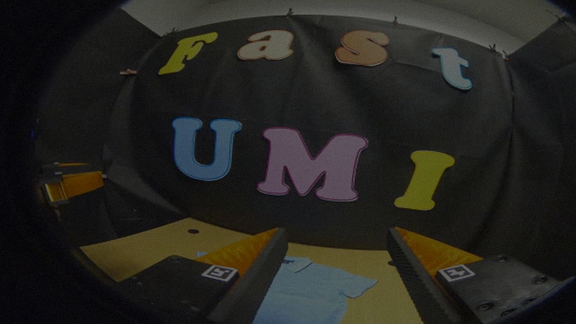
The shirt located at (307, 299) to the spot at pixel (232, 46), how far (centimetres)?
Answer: around 105.6 cm
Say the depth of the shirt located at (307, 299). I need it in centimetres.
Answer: around 44.3 cm
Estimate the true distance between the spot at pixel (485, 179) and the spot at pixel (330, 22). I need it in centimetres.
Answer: around 96.1 cm
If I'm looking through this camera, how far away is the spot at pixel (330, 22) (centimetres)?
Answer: around 53.0 cm
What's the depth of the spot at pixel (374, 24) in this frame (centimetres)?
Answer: around 48.7 cm
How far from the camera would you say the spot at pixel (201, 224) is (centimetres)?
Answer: around 84.7 cm
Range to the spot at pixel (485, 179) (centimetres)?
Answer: around 47.2 cm
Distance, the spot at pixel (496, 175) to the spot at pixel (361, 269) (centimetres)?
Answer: around 73.4 cm
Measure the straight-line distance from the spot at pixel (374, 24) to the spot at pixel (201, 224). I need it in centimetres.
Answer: around 124.1 cm
